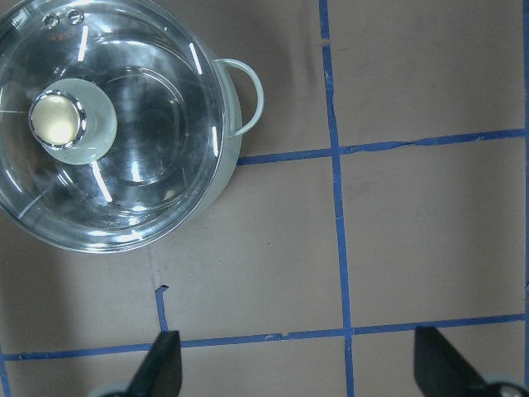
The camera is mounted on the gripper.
which way to nudge the arm for the lid, left or right
Reply in plain English.
To grasp the lid, the jaws have to slide left.
Project the fingertip-to-lid vector onto the approach axis: how long is it? (Unit: cm) Reply in plain English.
To be level with the lid, the gripper must still advance 15 cm.
up or down in the cam view to aim at the lid
Reply in plain English.
Going by the hand-eye camera, the hand must shift toward the lid up.
